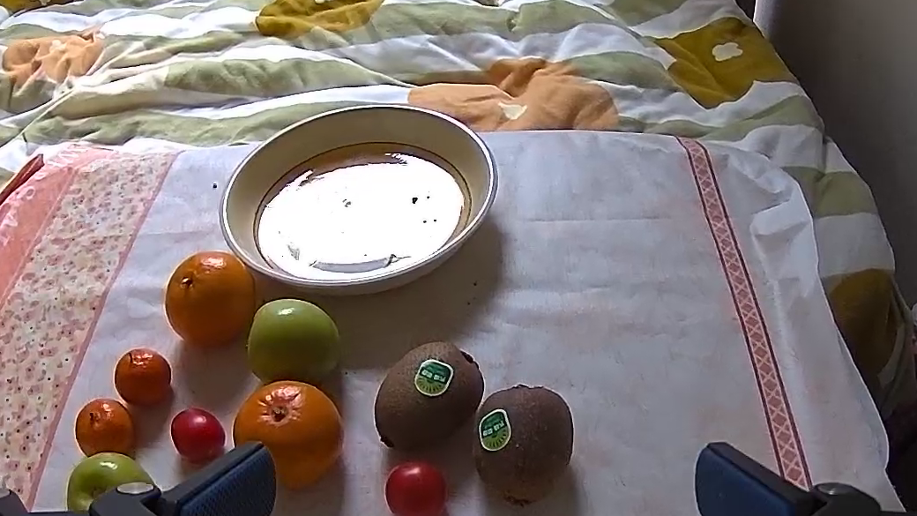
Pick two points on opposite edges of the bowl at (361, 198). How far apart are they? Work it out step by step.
True size: about 19.6 cm
Edges: (222, 205), (495, 193)
Size in the image = sqrt((495 - 222)^2 + (205 - 193)^2) = 273 px
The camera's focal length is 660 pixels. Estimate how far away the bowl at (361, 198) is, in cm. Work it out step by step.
Depth = focal length * true size / size in the image = 660 * 19.6 / 273 = 47.4 cm
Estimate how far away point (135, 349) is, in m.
0.403
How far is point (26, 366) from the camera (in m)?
0.392
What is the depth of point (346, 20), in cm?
100.4
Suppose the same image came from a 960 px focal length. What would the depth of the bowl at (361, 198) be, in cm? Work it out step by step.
Depth = focal length * true size / size in the image = 960 * 19.6 / 273 = 68.9 cm
